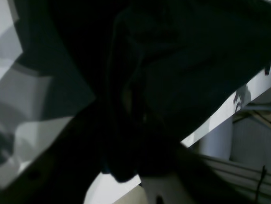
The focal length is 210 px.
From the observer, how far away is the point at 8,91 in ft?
0.508

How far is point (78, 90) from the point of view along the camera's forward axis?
0.202 m

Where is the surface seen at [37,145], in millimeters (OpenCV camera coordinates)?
(-87, 38, 177)

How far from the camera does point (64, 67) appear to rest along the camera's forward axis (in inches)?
7.36

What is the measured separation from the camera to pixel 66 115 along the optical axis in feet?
0.641

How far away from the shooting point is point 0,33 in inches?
5.73

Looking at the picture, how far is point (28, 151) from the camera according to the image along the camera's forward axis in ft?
0.564

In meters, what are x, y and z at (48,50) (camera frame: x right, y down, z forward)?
(-0.075, -0.043, 0.174)

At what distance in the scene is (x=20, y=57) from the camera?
15.8 cm

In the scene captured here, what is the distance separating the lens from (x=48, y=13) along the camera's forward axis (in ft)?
0.548

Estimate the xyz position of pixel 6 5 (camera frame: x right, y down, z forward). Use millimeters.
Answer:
(-94, -70, 146)

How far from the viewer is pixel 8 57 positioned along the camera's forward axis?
15.2 centimetres
